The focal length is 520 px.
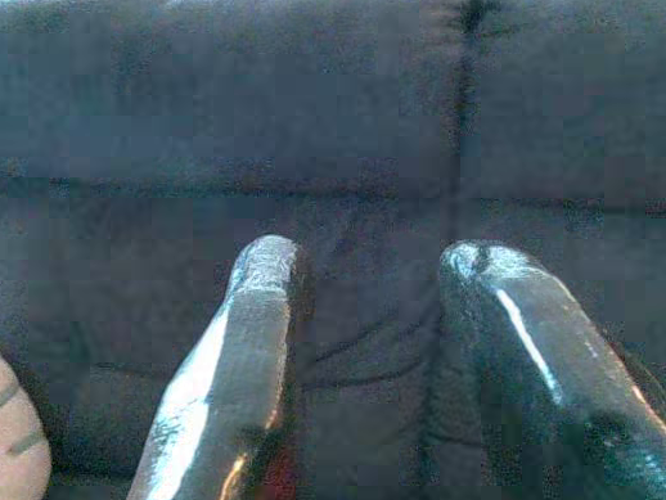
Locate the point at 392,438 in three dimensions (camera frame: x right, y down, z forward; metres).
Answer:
(0.057, 0.180, 0.492)

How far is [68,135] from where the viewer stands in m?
0.498

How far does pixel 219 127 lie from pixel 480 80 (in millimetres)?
229

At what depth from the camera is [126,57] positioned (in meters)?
0.464

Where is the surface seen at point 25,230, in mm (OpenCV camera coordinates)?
(-323, -20, 528)

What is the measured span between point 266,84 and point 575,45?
249mm

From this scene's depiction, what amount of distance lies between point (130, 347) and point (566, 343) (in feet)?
1.672

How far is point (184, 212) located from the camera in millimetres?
499

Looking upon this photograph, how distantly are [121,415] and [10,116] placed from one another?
12.67 inches

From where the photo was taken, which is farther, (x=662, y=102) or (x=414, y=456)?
(x=414, y=456)

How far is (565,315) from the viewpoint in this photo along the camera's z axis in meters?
0.069

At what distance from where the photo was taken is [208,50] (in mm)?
449

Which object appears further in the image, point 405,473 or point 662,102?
point 405,473

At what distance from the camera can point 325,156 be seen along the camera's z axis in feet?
1.504

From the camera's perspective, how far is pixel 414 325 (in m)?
0.480

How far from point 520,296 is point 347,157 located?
0.395m

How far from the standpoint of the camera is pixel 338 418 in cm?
49.1

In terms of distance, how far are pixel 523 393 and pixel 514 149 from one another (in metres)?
0.404

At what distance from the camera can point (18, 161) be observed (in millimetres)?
530

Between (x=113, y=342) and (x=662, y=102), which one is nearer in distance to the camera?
(x=662, y=102)

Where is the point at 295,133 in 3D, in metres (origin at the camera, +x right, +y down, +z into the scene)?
(-0.033, -0.103, 0.452)
